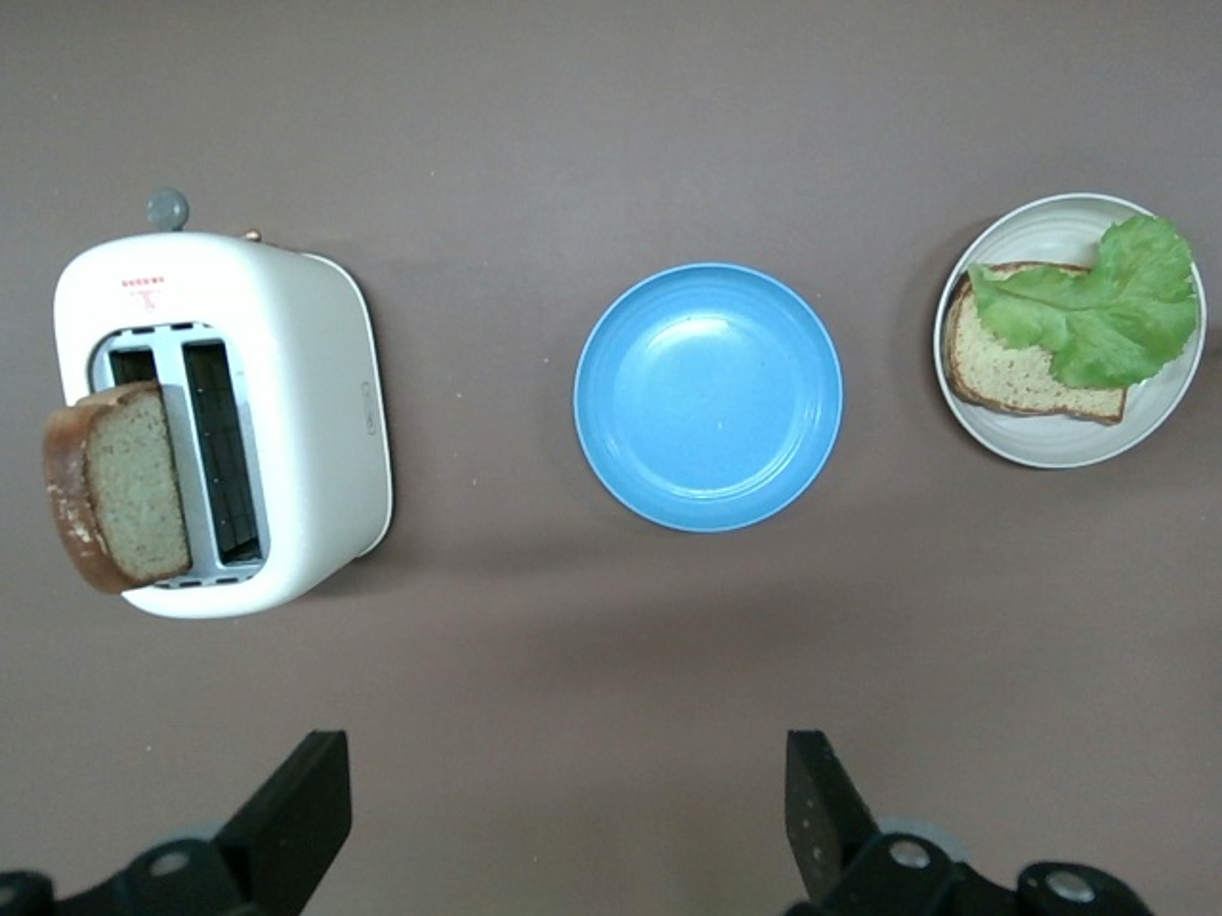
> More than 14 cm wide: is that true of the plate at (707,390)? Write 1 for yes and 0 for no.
1
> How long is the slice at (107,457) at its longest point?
approx. 10.1 cm
